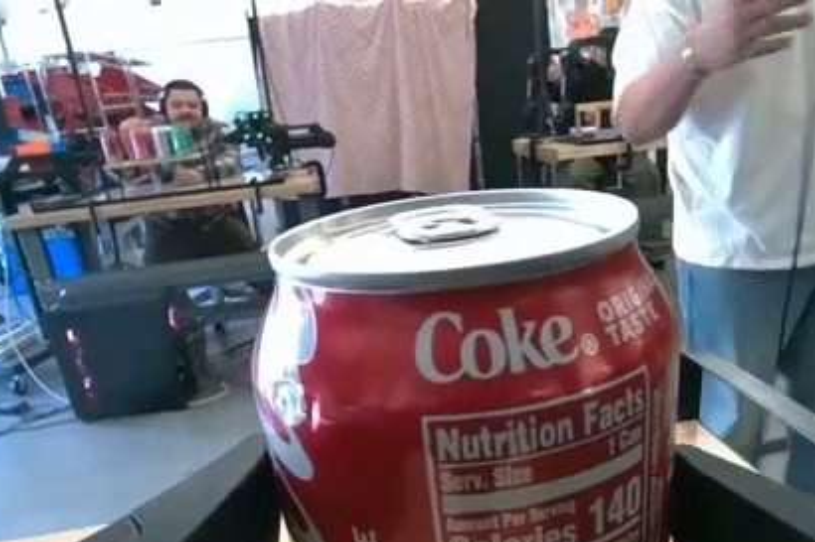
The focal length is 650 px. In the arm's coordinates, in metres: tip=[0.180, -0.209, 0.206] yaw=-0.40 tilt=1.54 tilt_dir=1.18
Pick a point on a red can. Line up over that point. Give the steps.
Red can: at (464, 495)
Where the gripper would land: (490, 465)
Offset right in the picture ≈ -0.004 m
Offset up in the picture ≈ -0.029 m
Picture right, in the arm's axes = (cos(yaw), sin(yaw)) = (cos(-0.40), sin(-0.40)) = (0.921, -0.389)
Picture up, in the arm's axes = (-sin(yaw), cos(yaw)) = (0.389, 0.921)
Move = offset right · picture right + offset up · picture up = -0.004 · (0.921, -0.389) + (-0.029) · (0.389, 0.921) = (-0.015, -0.025) m
Goal = tip + move = (0.180, -0.209) + (-0.015, -0.025) = (0.165, -0.234) m
Length of the move = √((-0.015)² + (-0.025)²) = 0.029 m
Already lined up (within 0.02 m)? 0.029 ≥ 0.02, so no
